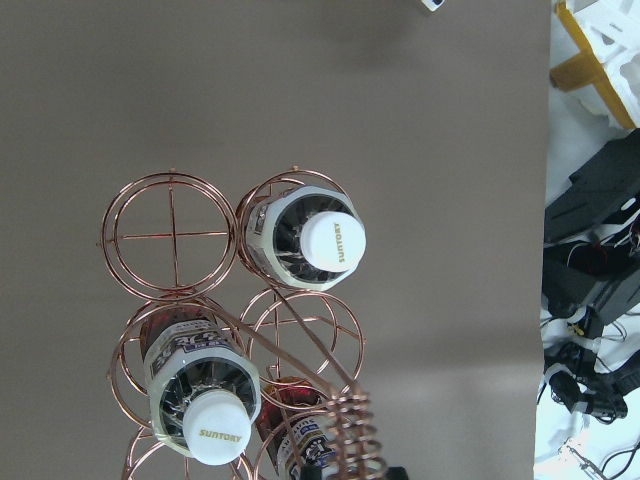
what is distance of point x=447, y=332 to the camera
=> Maybe 580 mm.
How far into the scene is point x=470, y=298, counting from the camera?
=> Looks like 583 mm.
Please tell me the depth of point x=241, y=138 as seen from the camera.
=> Maybe 527 mm.
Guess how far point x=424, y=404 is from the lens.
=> It's 580 mm away.
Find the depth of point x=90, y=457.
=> About 517 mm.
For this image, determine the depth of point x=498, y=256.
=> Looks like 586 mm.
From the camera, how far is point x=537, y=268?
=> Close to 596 mm.
